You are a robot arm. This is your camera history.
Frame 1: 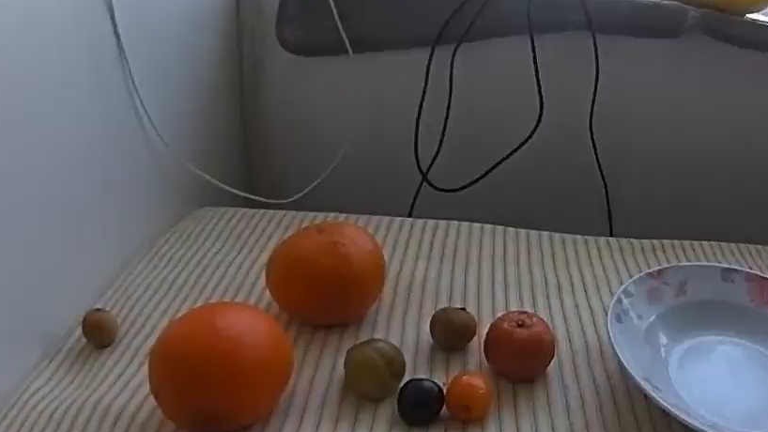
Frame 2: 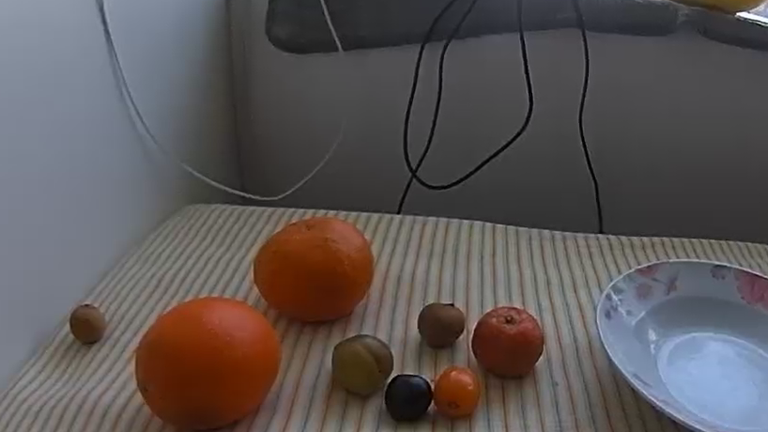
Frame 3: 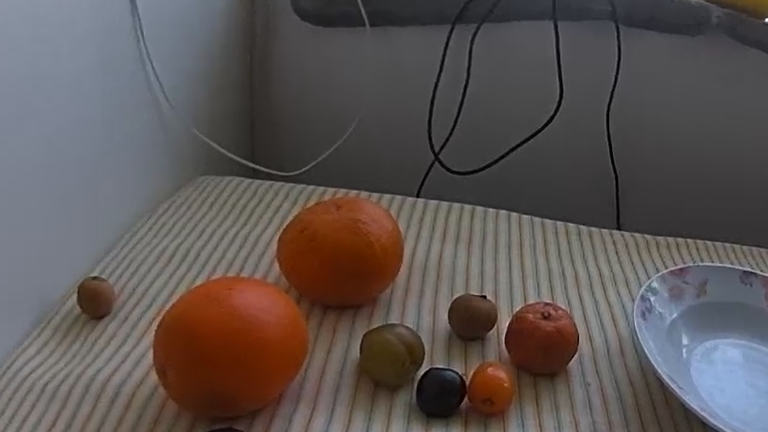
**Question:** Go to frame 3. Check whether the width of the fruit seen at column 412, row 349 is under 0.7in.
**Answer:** no

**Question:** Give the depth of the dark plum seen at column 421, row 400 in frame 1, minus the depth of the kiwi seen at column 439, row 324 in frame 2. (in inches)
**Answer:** -1.8in

